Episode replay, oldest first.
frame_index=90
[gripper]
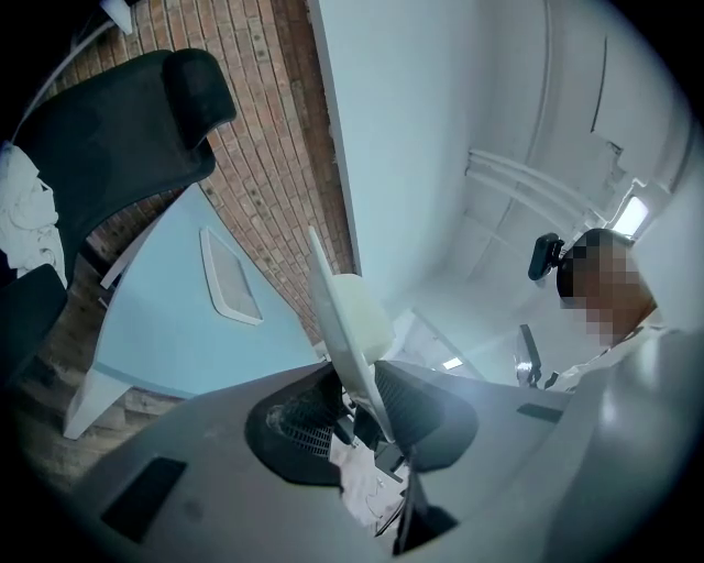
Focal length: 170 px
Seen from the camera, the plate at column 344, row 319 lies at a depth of 0.3 ft.
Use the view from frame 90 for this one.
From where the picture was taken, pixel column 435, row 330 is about 7.5 ft away.
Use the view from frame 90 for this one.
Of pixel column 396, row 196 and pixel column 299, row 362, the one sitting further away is pixel column 396, row 196.
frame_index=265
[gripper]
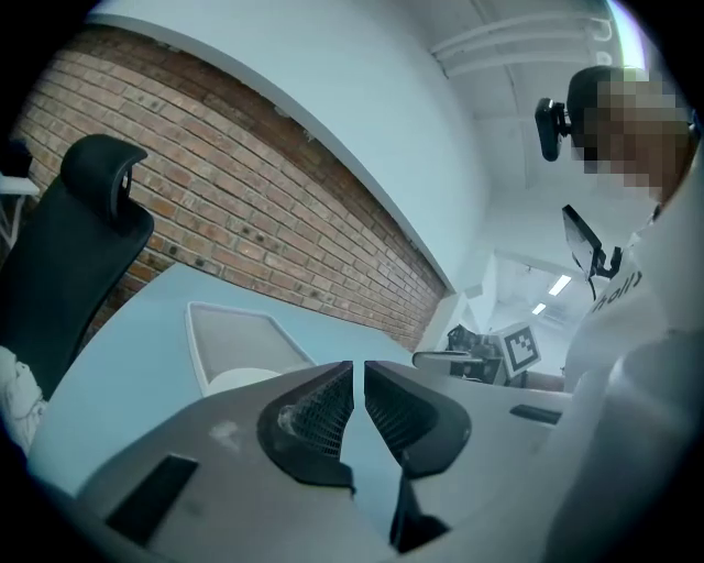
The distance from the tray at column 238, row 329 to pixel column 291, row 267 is 1.4 ft.
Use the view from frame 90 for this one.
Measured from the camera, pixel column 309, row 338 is 6.5 ft away.
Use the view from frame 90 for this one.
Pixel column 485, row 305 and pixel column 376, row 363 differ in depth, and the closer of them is pixel column 376, row 363.
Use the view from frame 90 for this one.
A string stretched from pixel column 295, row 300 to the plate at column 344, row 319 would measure 4.6 ft.
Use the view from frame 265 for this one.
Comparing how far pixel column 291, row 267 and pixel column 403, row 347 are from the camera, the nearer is pixel column 291, row 267.
